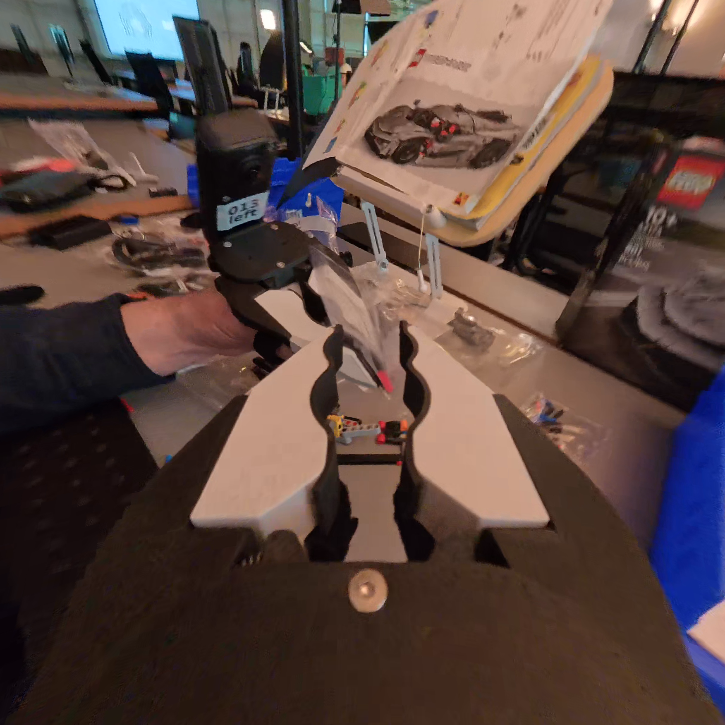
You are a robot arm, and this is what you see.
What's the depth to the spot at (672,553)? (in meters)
Around 0.242 metres
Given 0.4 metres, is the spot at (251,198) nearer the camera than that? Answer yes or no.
Yes
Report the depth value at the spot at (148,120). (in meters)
Around 1.589 metres
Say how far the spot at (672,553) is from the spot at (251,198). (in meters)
Around 0.399 metres
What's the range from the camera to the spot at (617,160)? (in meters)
Around 1.014 metres
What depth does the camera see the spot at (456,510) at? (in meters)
Around 0.065 metres
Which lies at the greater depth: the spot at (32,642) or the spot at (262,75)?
The spot at (262,75)
